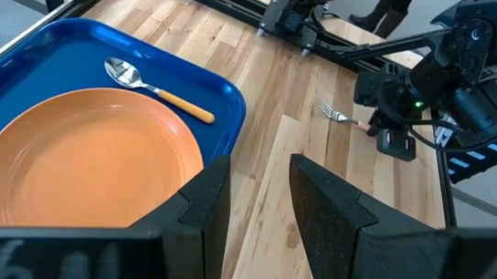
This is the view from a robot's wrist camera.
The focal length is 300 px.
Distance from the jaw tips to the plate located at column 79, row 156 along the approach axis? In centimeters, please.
24.9
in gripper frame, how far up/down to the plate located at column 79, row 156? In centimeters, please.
12.5 down
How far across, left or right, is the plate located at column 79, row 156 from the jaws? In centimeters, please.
21.8 to the left
